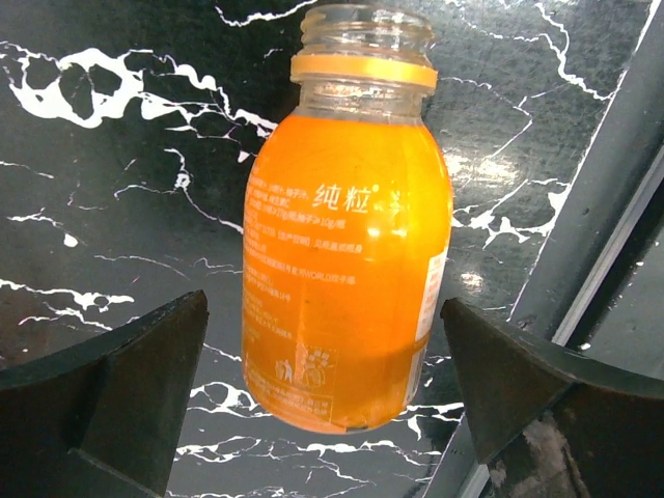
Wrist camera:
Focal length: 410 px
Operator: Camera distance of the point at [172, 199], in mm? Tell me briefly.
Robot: The point at [172, 199] is at a depth of 156 millimeters.
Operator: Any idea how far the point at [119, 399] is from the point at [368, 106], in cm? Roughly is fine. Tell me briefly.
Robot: The Euclidean distance from the point at [119, 399] to the point at [368, 106] measures 9 centimeters.
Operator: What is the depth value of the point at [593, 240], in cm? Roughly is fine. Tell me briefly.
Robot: The point at [593, 240] lies at roughly 17 centimeters from the camera.
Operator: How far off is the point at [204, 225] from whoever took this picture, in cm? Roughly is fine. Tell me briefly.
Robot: The distance between the lens and the point at [204, 225] is 16 centimeters.
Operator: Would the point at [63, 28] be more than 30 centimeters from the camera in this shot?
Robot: Nope
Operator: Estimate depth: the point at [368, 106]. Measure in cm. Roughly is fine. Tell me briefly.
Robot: From the viewpoint of this photo, the point at [368, 106] is 10 centimeters away.
